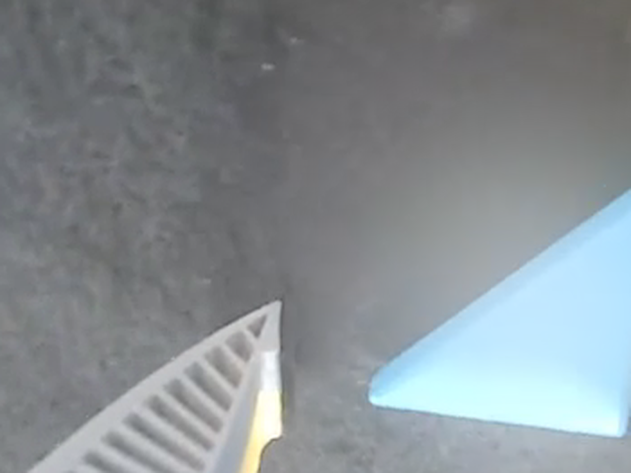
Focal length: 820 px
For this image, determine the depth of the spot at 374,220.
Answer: 0.109m
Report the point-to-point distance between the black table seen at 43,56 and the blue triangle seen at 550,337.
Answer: 0.075m
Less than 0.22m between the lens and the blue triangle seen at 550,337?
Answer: yes
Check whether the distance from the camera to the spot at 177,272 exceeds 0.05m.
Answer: yes
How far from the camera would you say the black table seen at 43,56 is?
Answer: 0.107m
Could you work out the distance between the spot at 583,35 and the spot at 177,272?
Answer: 0.062m
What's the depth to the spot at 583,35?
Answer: 0.094m
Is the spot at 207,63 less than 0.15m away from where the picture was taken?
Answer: yes
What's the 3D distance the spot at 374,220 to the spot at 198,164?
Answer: 0.025m
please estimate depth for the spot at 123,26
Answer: 0.104m
